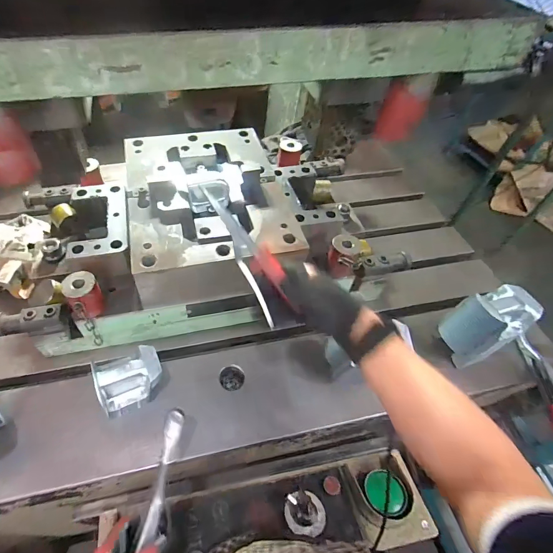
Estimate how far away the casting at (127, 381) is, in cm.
55.4
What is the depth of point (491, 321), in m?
0.557
